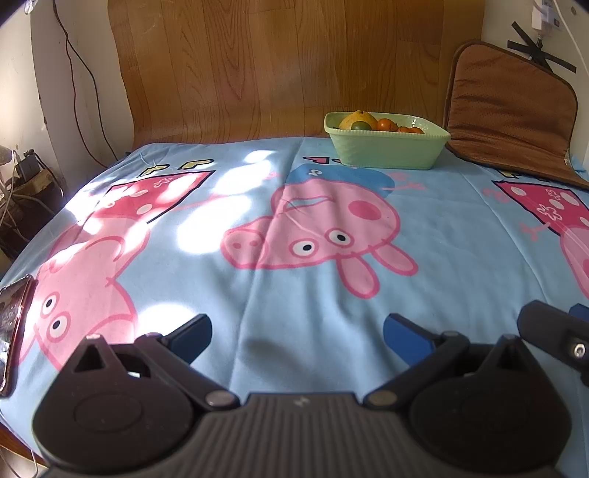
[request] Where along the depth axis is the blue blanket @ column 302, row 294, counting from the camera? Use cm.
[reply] Approx. 18.6 cm.
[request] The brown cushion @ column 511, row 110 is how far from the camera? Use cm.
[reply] Approx. 38.5 cm.
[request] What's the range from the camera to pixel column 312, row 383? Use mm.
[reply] Approx. 139 mm.
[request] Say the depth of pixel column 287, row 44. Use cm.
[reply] Approx. 39.6 cm.
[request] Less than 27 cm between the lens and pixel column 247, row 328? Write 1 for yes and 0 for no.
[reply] 1
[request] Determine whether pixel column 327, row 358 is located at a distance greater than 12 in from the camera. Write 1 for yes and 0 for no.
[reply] 0
